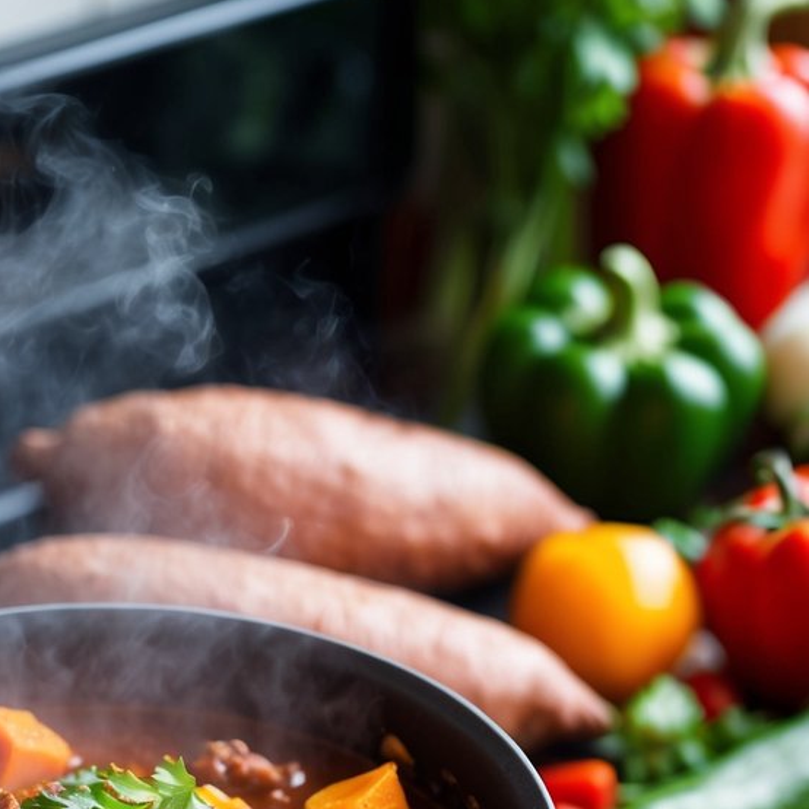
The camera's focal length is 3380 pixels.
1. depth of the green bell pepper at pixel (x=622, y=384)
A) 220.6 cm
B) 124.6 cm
B
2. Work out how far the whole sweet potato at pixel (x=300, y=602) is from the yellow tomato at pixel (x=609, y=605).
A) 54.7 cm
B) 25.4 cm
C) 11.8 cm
C
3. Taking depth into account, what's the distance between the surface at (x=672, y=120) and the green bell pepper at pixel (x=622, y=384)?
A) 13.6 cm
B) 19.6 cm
A
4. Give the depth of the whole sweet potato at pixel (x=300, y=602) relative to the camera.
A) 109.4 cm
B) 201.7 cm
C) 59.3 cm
A
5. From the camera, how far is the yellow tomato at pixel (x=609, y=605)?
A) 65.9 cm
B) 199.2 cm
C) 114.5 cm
C
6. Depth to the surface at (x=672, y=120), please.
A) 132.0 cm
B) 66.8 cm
A
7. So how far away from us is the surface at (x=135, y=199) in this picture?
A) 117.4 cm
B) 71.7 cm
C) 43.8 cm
A
